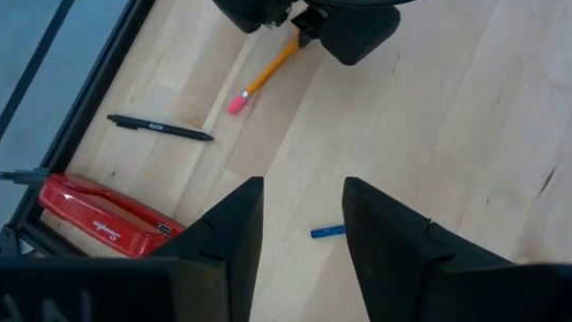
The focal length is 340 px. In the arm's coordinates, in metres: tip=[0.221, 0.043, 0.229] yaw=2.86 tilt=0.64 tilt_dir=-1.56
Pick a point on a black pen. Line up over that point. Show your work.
Black pen: pixel (162, 128)
Spot straight below the gripper: (336, 215)
Error right in the image: about -0.198 m
Error up in the image: about 0.102 m
Image right, in the arm's axes = (cos(yaw), sin(yaw)) = (cos(2.86), sin(2.86)) = (-0.961, 0.278)
Image up, in the arm's axes = (-sin(yaw), cos(yaw)) = (-0.278, -0.961)
Move = error right * image right + error up * image up = -0.198 * (-0.961, 0.278) + 0.102 * (-0.278, -0.961) = (0.162, -0.153) m
Target = tip + move = (0.221, 0.043) + (0.162, -0.153) = (0.383, -0.110) m
Length of the move = sqrt(0.162^2 + (-0.153)^2) = 0.223 m
Lined up already (within 0.02 m)? 0.223 >= 0.02, so no
